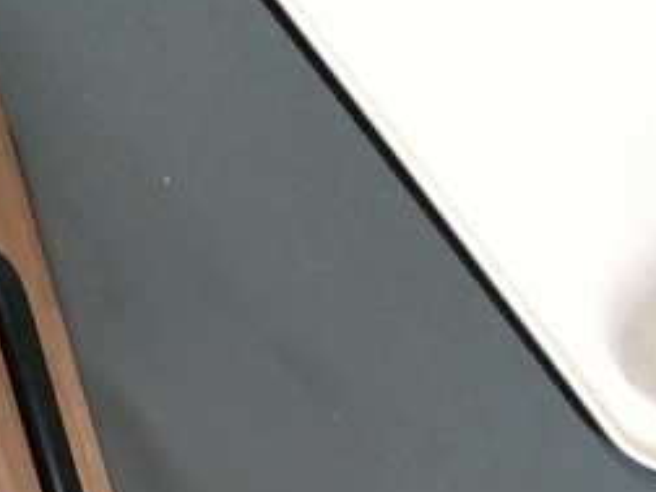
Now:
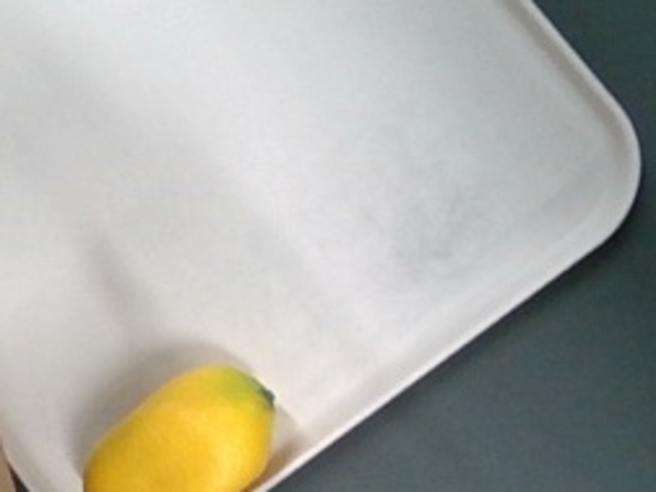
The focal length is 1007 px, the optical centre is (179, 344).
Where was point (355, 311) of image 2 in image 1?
out of view
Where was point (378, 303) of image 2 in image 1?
out of view
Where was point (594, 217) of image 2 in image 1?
out of view
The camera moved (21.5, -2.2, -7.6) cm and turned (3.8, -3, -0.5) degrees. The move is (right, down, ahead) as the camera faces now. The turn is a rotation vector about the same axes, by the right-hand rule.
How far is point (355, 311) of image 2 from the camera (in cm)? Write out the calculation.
In image 1: out of view, so can't triangulate
Depth by eye ≈ 38.5 cm
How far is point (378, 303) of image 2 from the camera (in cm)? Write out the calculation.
In image 1: out of view, so can't triangulate
Depth by eye ≈ 38.3 cm
